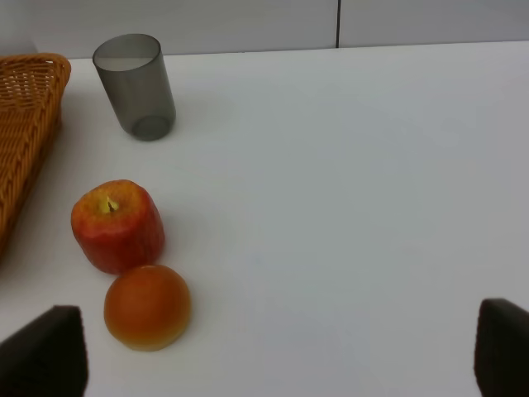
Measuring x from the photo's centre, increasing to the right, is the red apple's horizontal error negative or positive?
negative

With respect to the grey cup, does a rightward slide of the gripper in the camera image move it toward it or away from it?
away from it

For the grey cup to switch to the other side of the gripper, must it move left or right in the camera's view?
right

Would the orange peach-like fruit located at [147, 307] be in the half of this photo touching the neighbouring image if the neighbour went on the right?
no

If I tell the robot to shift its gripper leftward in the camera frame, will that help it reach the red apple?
yes

